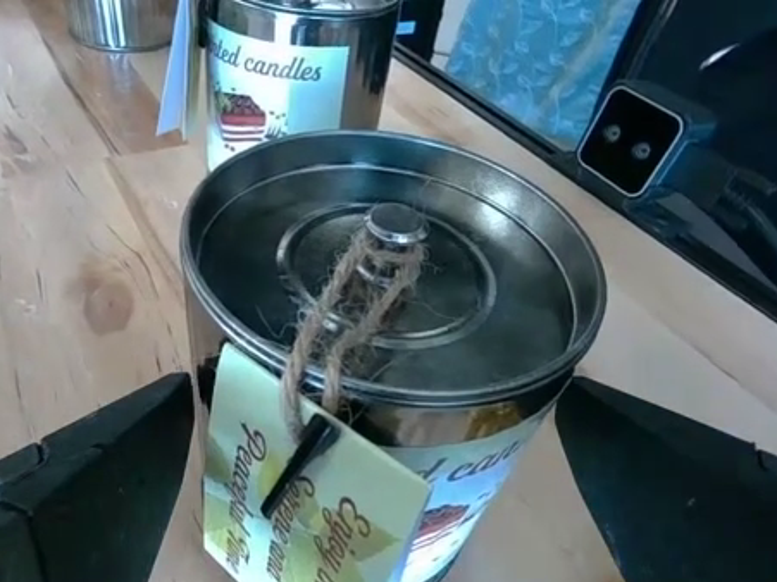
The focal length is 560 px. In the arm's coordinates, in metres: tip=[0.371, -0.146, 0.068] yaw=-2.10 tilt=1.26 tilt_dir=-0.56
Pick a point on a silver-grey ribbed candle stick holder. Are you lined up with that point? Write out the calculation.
Silver-grey ribbed candle stick holder: at (386, 310)
Where the gripper would land if lowered straight down: (379, 412)
Offset right in the picture ≈ -0.003 m
Offset up in the picture ≈ 0.001 m
Picture right, in the arm's axes = (cos(yaw), sin(yaw)) = (cos(-2.10), sin(-2.10)) = (-0.505, -0.863)
Picture up, in the arm's axes = (-sin(yaw), cos(yaw)) = (0.863, -0.505)
Move = offset right · picture right + offset up · picture up = -0.003 · (-0.505, -0.863) + 0.001 · (0.863, -0.505) = (0.002, 0.002) m
New position = tip + move = (0.371, -0.146) + (0.002, 0.002) = (0.373, -0.144) m
Length of the move = √(0.002² + 0.002²) = 0.003 m
Lined up (within 0.02 m)? 0.003 < 0.02, so yes
